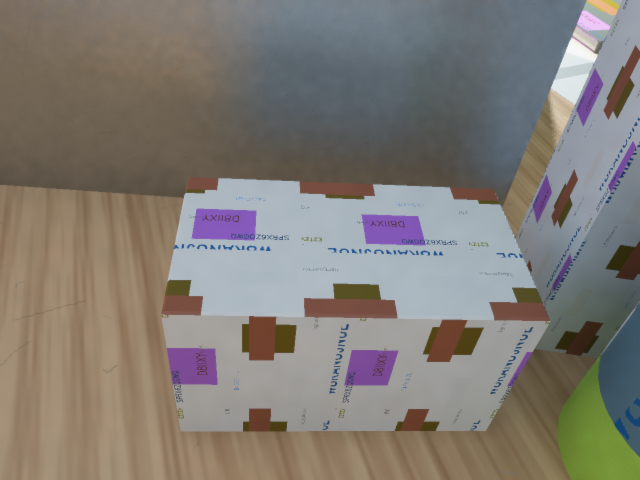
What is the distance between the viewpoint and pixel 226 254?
0.190 meters

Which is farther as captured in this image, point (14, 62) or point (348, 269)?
point (14, 62)

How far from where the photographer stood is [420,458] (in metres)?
0.221

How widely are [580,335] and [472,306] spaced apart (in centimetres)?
10.1

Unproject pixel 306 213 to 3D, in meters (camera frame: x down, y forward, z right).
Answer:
(-0.010, 0.208, -0.005)

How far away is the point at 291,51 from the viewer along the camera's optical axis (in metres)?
0.261

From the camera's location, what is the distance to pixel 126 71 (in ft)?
0.880

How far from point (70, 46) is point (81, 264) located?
4.05 inches

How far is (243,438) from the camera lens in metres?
0.221

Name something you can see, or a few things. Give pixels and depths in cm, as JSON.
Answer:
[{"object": "box", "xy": [345, 307], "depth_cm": 17.7}]

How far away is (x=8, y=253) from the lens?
279 millimetres

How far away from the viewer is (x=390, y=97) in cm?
27.7

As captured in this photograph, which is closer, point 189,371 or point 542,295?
point 189,371

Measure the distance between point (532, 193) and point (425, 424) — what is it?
188 mm

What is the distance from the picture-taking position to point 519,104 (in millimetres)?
279

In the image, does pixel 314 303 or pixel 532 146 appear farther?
pixel 532 146

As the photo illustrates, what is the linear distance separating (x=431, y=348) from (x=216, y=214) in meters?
0.089

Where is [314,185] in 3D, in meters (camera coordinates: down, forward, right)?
(-0.021, 0.221, -0.002)
